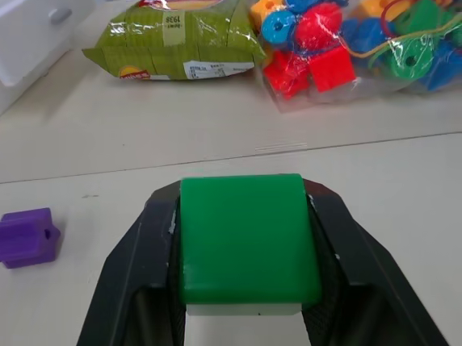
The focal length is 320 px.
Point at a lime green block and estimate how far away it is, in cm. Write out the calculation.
Pixel: (249, 249)
Edges: (181, 240), (312, 238)
Size in pixels = sqrt((312 - 181)^2 + (240 - 238)^2) = 131 px
True size ≈ 2.9 cm
Distance from the camera = focal length * true size / size in pixels = 320 * 2.9 / 131 = 7.1 cm
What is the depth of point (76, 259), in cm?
18.7
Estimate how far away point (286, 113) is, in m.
0.268
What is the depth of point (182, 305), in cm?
6.8
